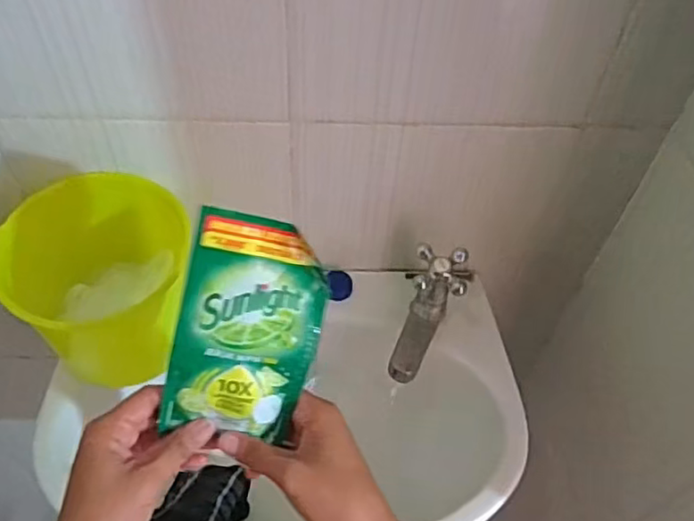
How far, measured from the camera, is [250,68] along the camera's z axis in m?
0.488

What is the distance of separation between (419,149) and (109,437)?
336mm

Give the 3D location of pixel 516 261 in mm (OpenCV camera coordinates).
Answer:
(182, 1, 681)

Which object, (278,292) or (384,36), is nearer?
(278,292)

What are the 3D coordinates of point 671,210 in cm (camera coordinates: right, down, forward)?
(27.6, -4.2, 54.2)

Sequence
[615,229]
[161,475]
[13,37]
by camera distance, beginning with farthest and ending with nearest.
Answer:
1. [615,229]
2. [13,37]
3. [161,475]

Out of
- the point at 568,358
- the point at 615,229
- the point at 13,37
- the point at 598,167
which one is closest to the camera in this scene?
the point at 13,37

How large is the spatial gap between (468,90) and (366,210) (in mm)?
155

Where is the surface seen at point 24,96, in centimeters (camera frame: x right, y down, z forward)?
(-25.8, -13.1, 50.9)

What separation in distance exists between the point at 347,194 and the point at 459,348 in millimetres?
196

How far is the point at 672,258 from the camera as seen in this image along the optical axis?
539mm

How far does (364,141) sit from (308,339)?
0.676ft

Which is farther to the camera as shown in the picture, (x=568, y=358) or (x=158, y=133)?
(x=568, y=358)

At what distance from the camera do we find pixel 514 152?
0.560 m

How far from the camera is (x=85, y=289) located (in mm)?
609

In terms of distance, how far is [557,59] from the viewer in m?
0.490

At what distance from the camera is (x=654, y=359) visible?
567mm

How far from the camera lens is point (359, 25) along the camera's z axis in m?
0.461

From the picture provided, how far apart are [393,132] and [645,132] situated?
0.213 m

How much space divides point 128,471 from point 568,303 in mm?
542

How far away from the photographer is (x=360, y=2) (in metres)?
0.448

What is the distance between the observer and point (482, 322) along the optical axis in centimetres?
65.1
